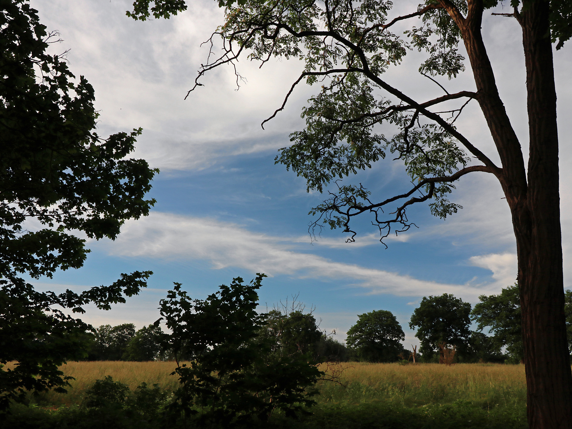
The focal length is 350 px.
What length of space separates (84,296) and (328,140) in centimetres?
713

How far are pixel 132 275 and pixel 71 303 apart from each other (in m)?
1.32

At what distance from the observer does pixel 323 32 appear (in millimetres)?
8067

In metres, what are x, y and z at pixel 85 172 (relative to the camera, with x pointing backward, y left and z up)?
(-8.08, 4.53, 0.94)

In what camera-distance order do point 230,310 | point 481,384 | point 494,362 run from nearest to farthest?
point 230,310 → point 481,384 → point 494,362

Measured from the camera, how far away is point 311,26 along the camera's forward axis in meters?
9.65

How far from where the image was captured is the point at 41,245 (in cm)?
777

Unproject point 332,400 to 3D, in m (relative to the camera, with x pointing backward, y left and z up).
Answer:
(-11.54, -1.53, -6.08)

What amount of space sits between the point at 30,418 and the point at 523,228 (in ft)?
33.9

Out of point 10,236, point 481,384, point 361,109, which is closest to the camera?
point 10,236

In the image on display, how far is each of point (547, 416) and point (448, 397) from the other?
7507 mm

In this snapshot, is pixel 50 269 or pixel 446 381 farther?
pixel 446 381

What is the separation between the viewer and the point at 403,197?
8335 millimetres

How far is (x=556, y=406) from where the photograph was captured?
5.03m

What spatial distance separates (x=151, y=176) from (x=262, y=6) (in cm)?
531

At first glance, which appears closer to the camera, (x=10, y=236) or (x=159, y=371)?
(x=10, y=236)

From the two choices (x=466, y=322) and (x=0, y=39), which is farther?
(x=466, y=322)

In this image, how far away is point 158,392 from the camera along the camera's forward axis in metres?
8.04

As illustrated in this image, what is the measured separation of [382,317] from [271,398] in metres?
44.6

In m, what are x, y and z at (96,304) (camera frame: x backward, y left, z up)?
(-7.95, 4.22, -1.99)

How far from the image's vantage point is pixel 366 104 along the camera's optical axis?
393 inches

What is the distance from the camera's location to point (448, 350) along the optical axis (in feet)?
85.3

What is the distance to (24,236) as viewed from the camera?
7762mm
